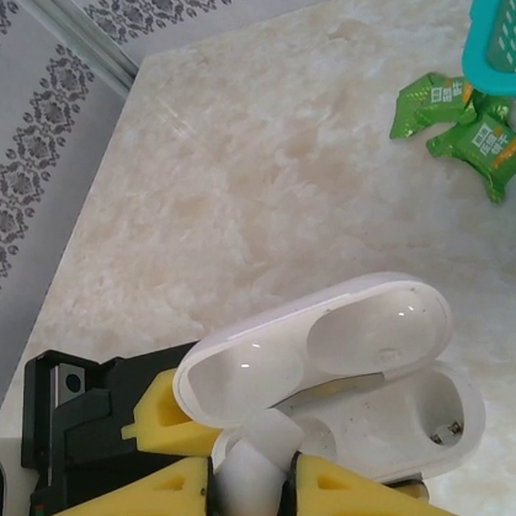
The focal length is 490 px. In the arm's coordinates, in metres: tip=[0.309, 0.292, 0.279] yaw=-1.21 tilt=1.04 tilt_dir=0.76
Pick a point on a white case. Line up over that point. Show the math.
White case: at (387, 413)
Going straight down, the gripper lands at: (253, 483)
Error right in the image ≈ 0.022 m
Error up in the image ≈ 0.014 m
Image right, in the arm's axes = (cos(yaw), sin(yaw)) = (cos(-1.21), sin(-1.21)) = (0.353, -0.936)
Image up, in the arm's axes = (-sin(yaw), cos(yaw)) = (0.936, 0.353)
Move = error right × image right + error up × image up = 0.022 × (0.353, -0.936) + 0.014 × (0.936, 0.353) = (0.021, -0.016) m
Goal = tip + move = (0.309, 0.292) + (0.021, -0.016) = (0.330, 0.276) m
Length of the move = √(0.021² + (-0.016)²) = 0.026 m
Already lined up (within 0.02 m)? 0.026 ≥ 0.02, so no
